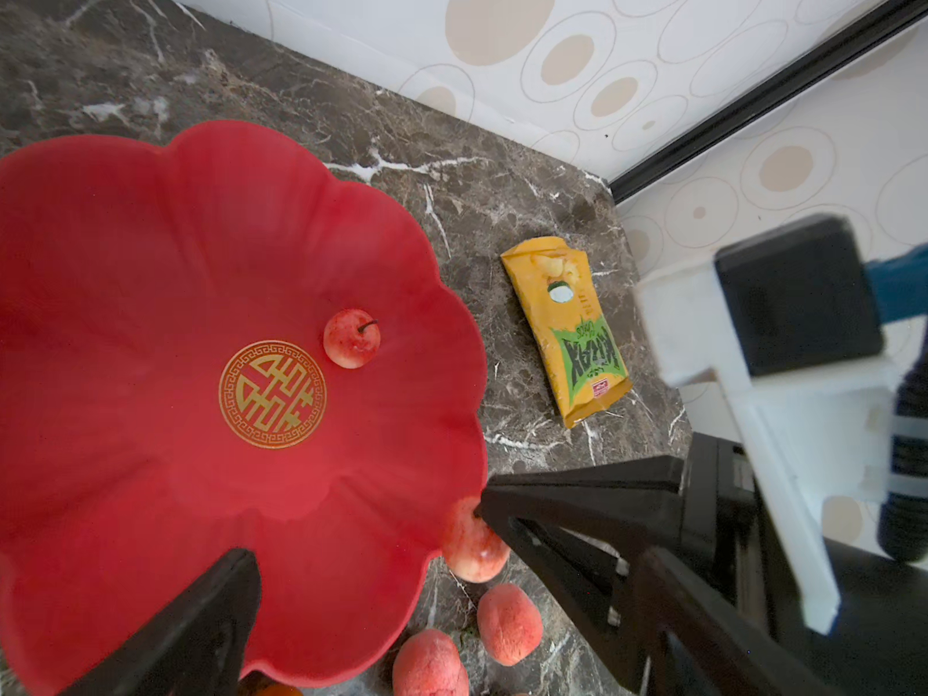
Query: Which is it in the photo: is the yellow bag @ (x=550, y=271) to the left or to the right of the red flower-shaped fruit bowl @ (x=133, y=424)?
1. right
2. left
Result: 1
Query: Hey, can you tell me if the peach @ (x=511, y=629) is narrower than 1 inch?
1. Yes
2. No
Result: 2
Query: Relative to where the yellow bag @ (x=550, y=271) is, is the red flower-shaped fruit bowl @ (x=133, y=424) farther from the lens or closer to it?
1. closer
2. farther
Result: 1
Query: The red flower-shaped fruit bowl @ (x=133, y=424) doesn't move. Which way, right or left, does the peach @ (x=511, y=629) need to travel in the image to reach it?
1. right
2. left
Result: 2
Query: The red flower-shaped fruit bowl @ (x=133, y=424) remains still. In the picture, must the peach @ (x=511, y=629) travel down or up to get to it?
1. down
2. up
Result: 2
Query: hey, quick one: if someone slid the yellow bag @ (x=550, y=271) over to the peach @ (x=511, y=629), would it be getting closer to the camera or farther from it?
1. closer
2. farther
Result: 1
